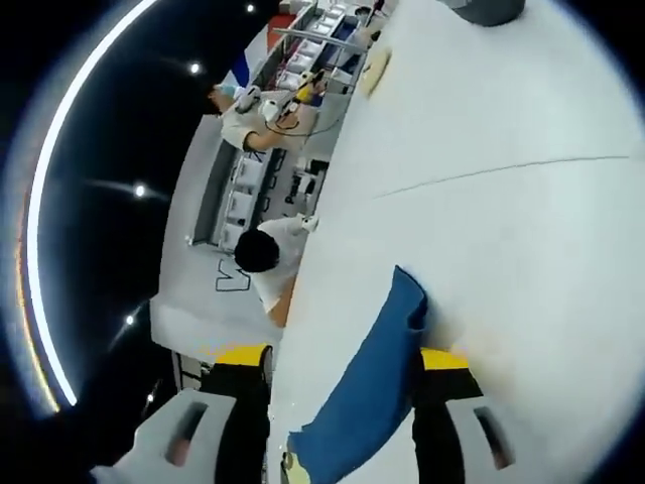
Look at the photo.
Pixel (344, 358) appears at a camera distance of 23 centimeters.
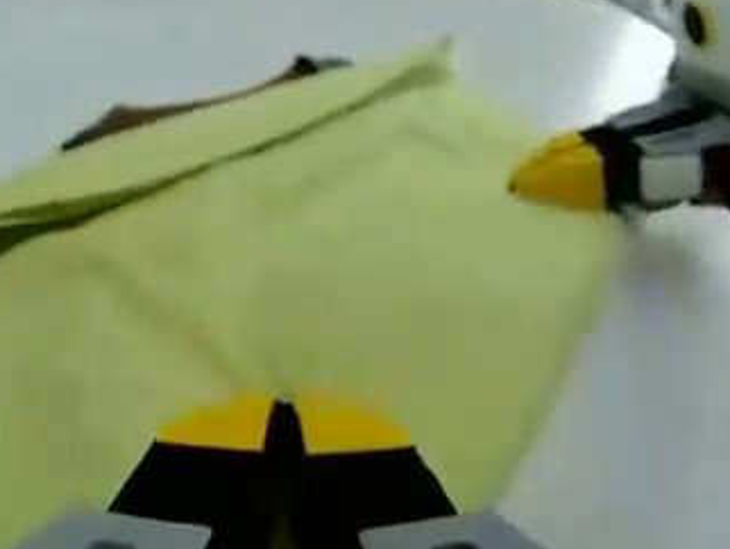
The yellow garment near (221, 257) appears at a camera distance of 15 centimeters.
